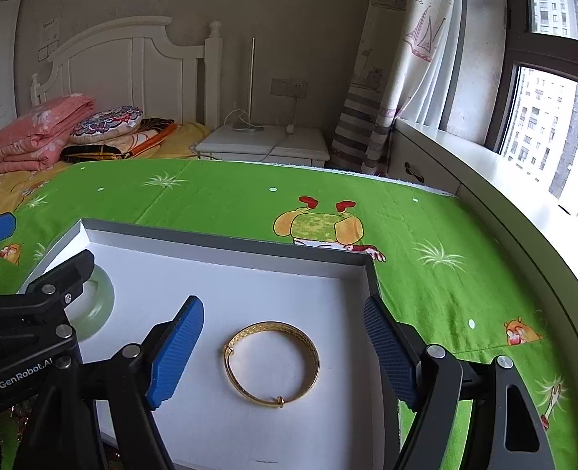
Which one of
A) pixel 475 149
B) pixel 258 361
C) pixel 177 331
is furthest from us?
pixel 475 149

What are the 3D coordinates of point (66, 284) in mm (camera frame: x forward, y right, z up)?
(89, -108, -24)

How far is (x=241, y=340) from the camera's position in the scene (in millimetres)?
167

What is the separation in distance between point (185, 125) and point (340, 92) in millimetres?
794

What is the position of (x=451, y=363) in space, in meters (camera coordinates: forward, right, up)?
(0.062, 0.051, -0.040)

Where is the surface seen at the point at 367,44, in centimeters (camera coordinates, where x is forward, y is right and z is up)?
(77.6, 31.3, 74.8)

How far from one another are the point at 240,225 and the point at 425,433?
0.259 m

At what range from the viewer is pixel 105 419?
0.324 ft

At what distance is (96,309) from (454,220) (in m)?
0.452

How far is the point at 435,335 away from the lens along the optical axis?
18.1 centimetres

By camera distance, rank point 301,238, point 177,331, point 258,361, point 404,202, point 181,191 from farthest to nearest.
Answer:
point 404,202
point 181,191
point 301,238
point 258,361
point 177,331

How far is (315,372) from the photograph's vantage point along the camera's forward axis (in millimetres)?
147

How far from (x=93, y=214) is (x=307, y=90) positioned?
45.64 inches

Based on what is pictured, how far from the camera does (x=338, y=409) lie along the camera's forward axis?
132 mm

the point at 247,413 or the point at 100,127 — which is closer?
the point at 247,413

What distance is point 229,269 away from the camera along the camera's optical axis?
0.219m

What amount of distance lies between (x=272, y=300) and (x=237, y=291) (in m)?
0.029

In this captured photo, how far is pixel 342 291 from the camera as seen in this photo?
0.210 meters

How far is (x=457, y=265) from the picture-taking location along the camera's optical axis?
0.256 meters

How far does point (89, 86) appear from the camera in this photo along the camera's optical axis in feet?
3.311

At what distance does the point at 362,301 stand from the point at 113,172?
441 millimetres

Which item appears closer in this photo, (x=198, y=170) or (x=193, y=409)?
(x=193, y=409)

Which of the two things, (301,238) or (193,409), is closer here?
(193,409)
